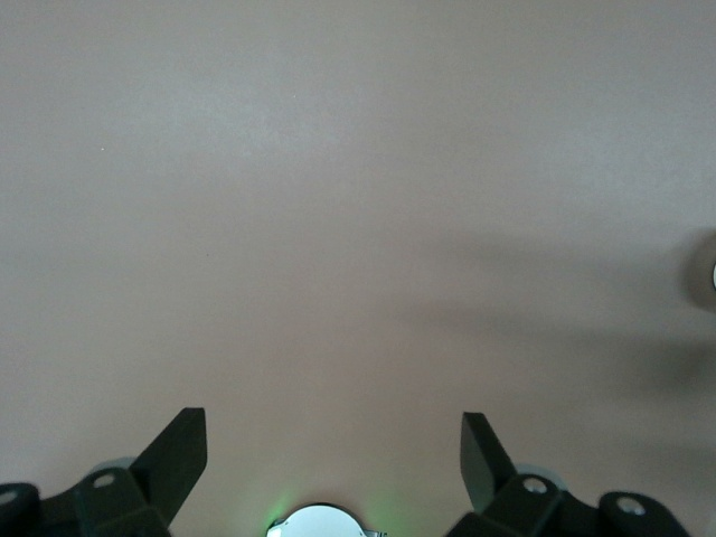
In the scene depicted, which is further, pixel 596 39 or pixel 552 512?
pixel 596 39

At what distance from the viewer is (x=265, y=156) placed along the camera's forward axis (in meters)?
0.605

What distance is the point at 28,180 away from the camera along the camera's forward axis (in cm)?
62.8

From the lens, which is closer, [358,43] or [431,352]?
[358,43]

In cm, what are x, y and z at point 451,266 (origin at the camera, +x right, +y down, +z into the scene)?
(13.0, -0.9, 62.8)

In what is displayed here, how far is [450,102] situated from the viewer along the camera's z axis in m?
0.580

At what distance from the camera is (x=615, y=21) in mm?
550

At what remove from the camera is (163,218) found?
0.631 meters

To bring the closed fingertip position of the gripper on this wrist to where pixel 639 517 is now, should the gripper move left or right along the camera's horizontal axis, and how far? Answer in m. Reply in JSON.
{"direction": "right", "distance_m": 0.070}

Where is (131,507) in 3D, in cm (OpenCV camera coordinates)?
(-5.3, 5.4, 9.9)

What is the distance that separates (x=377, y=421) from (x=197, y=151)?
48.6 centimetres

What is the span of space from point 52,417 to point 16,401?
0.205 feet

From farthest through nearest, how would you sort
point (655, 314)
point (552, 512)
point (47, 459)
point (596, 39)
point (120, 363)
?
1. point (47, 459)
2. point (120, 363)
3. point (655, 314)
4. point (596, 39)
5. point (552, 512)

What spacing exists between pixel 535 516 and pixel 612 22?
654 mm

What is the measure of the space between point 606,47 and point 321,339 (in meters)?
0.556

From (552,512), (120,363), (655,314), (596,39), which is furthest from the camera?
(120,363)

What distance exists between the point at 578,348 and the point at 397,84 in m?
0.464

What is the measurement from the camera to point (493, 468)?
0.115 m

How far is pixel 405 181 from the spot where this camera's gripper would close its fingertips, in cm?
48.5

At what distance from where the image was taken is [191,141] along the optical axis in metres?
0.606

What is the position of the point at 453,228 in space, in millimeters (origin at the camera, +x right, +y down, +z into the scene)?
(131, -63, 616)

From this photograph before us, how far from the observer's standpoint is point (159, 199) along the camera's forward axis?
625 millimetres

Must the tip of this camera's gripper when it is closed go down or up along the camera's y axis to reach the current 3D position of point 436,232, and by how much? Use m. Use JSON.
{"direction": "up", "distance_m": 0.121}

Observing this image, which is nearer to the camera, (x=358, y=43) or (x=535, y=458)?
(x=358, y=43)

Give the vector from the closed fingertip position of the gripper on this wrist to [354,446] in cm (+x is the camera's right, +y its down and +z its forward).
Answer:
(-0.2, 21.8, 53.3)

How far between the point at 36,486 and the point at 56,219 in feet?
1.540

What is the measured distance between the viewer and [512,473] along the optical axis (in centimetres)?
11.6
